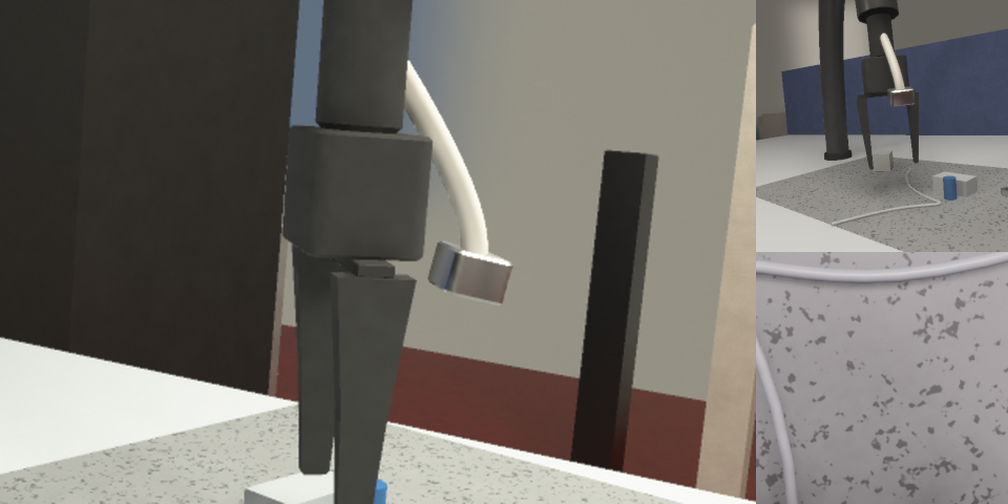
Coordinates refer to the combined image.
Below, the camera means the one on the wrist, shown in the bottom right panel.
estimated 3D distance, the spot at pixel (x=995, y=311) to the spot at pixel (x=896, y=270): 4.2 centimeters
the spot at pixel (x=995, y=311) depth: 16.4 centimeters
depth reading for the spot at pixel (x=770, y=351): 16.2 centimeters
the spot at pixel (x=766, y=326) observed depth: 16.0 centimeters
estimated depth of the spot at pixel (x=998, y=445): 17.6 centimeters
